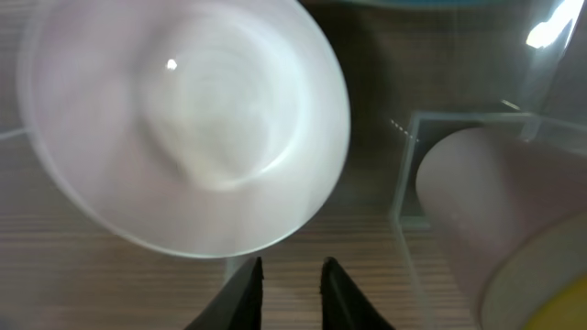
1. Work out how far the surface at (257, 73) is from the camera's viewpoint.
(1) 10.7 centimetres
(2) 22.5 centimetres
(3) 15.5 centimetres
3
2. Along the viewing direction, how far away is the surface at (558, 79)?
(1) 21.9 centimetres
(2) 15.7 centimetres
(3) 30.7 centimetres
2
3. What's the distance to the surface at (538, 42) from the camera position?
(1) 14.9 centimetres
(2) 21.6 centimetres
(3) 31.5 centimetres
(4) 45.9 centimetres
1
4. How far into the scene is the surface at (91, 56), counting from the camera?
(1) 14.9 centimetres
(2) 24.1 centimetres
1
5. Compared with the surface at (435, 107), is the surface at (551, 291) closer to the camera?
(1) Yes
(2) No
1
6. How far does the camera sit from the surface at (341, 262)?
(1) 40.7 centimetres
(2) 77.4 centimetres
(3) 11.2 centimetres
(4) 21.4 centimetres
4
7. Give me the direct distance from the surface at (538, 42) to the surface at (435, 107).
(1) 3.3 centimetres
(2) 5.7 centimetres
2
8. Please estimate how far the surface at (91, 56) lies from the surface at (558, 79).
(1) 24.3 centimetres
(2) 39.7 centimetres
1
